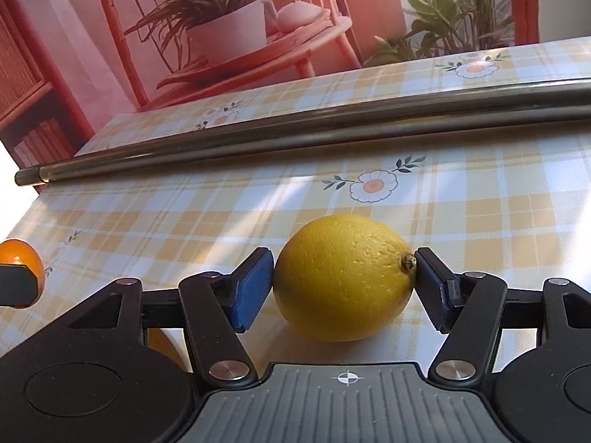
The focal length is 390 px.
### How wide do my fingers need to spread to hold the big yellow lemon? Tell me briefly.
Around 4.8 cm across.

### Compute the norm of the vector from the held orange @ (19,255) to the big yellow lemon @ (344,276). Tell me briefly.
About 14.6 cm apart.

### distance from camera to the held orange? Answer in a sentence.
The camera is 12.3 cm from the held orange.

